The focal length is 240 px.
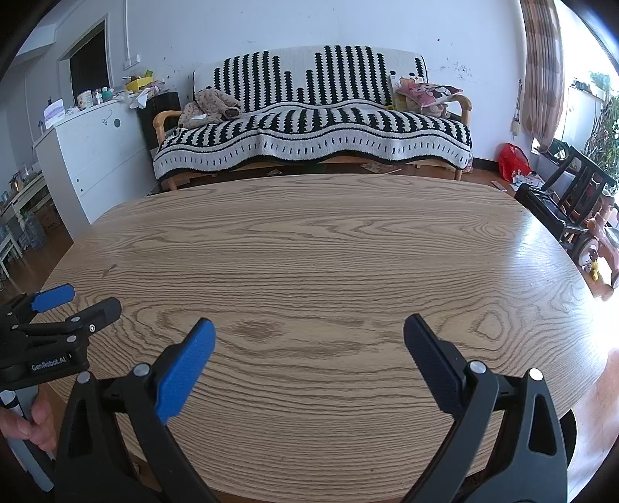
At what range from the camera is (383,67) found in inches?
44.94

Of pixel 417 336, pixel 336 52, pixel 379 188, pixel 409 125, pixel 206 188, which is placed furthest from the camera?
pixel 336 52

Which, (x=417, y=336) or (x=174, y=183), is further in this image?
(x=174, y=183)

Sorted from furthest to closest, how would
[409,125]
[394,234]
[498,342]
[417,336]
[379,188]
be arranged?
1. [409,125]
2. [379,188]
3. [394,234]
4. [498,342]
5. [417,336]

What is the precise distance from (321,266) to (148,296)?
0.798 ft

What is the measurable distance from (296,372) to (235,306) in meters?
0.106

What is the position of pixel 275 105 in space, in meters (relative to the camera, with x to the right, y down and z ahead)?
(-0.218, -0.924, 1.267)

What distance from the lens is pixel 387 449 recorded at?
135 mm

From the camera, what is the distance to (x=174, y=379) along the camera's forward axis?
6.6 cm

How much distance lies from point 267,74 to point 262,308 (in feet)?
5.098

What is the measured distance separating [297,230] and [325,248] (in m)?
0.061

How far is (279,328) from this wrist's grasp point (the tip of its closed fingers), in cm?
11.7

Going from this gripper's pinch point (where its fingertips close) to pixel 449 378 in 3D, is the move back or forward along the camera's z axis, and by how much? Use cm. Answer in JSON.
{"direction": "back", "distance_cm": 6.9}

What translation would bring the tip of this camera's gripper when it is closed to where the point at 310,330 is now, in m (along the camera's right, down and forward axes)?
(-0.002, 0.040, 0.101)

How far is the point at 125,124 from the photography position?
1.073m

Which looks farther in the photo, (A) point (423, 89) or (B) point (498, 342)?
(A) point (423, 89)

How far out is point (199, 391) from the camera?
18.0 cm

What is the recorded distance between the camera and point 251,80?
3.962ft

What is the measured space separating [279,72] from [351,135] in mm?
788

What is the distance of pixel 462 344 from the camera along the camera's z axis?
19.6cm

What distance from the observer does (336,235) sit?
1.120 ft

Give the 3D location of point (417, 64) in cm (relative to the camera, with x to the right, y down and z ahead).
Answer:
(72.0, -127.5, 109.7)

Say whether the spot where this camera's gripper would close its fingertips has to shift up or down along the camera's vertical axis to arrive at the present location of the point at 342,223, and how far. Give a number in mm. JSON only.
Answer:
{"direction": "up", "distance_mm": 84}

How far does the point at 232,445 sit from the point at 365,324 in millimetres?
173

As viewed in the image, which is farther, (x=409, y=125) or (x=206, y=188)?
(x=409, y=125)

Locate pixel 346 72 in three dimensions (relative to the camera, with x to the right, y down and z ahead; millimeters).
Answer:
(232, -1160, 1179)

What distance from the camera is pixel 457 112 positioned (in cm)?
100.3
